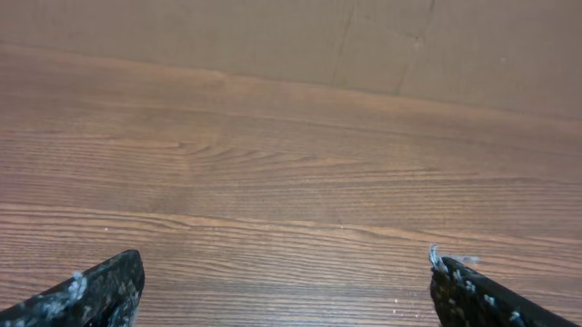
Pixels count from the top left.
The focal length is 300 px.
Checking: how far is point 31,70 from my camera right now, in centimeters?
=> ~47.5cm
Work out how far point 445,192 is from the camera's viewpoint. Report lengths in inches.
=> ~15.7in
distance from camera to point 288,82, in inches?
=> ~23.5in
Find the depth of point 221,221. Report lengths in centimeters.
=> ~30.1cm
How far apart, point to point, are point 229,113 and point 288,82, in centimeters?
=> ~17.9cm
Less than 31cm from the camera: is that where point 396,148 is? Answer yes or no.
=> no
